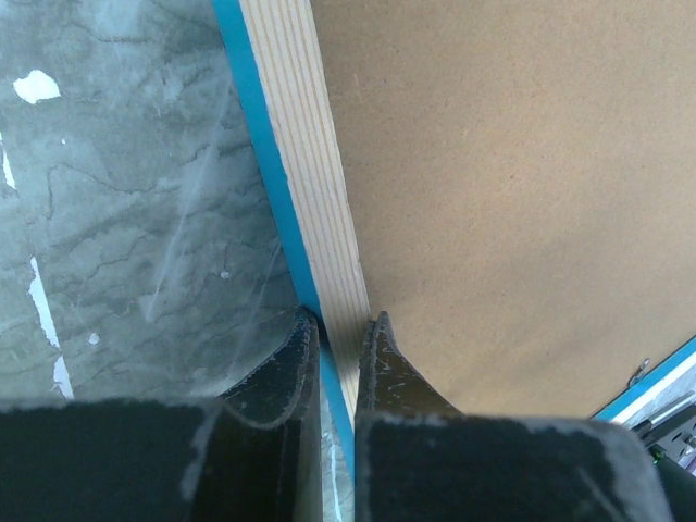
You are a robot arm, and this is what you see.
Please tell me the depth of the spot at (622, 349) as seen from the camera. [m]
I'd say 0.277 m.
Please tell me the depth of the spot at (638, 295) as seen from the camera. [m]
I'd say 0.255 m.
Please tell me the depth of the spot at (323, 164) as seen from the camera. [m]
I'd say 0.118 m.
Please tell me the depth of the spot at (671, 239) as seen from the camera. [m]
I'd say 0.247 m.
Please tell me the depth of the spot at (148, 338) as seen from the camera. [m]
I'd say 0.130 m.
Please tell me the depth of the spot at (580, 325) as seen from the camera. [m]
I'd say 0.235 m.
